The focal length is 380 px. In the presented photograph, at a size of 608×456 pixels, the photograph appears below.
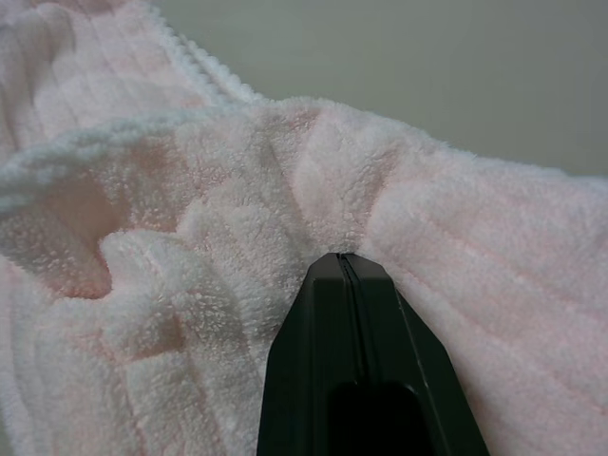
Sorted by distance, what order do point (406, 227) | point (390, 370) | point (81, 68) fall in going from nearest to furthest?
1. point (390, 370)
2. point (406, 227)
3. point (81, 68)

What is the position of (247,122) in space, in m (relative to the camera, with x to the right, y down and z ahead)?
(-0.013, -0.027, 0.097)

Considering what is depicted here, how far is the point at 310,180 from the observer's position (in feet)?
0.323

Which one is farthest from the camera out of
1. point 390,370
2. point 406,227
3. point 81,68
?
point 81,68

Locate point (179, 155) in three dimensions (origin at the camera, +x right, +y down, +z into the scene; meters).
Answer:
(-0.028, -0.017, 0.087)

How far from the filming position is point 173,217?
0.284 ft

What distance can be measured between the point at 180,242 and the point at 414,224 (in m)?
0.054

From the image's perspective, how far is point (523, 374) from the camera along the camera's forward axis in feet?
0.235

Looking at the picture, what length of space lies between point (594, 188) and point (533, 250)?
0.021 metres

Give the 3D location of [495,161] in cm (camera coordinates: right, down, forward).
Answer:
(5.0, -1.7, 9.5)

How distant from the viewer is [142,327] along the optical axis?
67 millimetres

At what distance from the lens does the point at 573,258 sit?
0.076 metres

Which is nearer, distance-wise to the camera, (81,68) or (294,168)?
(294,168)

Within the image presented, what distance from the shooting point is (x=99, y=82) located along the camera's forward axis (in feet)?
0.474

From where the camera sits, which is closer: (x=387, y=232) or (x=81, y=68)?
(x=387, y=232)

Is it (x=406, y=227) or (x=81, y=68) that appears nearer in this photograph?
(x=406, y=227)

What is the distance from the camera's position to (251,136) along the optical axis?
9.6 cm

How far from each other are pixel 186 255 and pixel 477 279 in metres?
0.062

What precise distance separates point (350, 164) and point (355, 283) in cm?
3.6

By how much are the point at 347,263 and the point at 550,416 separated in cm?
4.8

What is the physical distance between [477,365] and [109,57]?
0.172 m

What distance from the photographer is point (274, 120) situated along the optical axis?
10.0 cm

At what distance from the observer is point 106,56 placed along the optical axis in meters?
0.156
